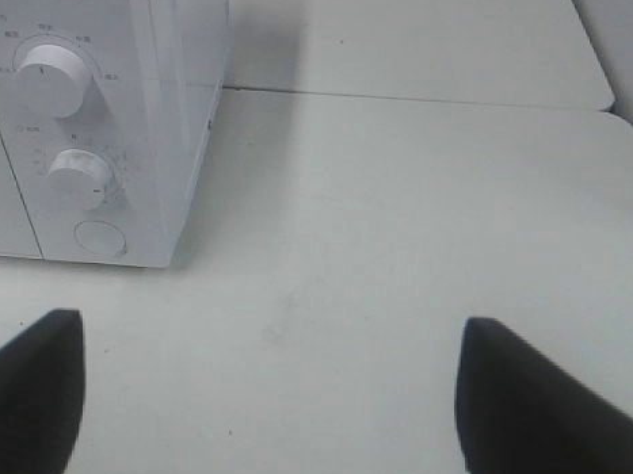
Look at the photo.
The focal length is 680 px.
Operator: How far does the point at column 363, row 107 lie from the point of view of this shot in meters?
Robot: 0.643 m
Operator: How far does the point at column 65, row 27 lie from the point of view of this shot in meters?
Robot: 0.337 m
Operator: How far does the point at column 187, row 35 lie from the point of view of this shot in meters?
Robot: 0.458 m
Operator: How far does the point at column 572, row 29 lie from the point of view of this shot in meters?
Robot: 0.747 m
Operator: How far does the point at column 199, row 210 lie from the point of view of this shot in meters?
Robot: 0.543 m
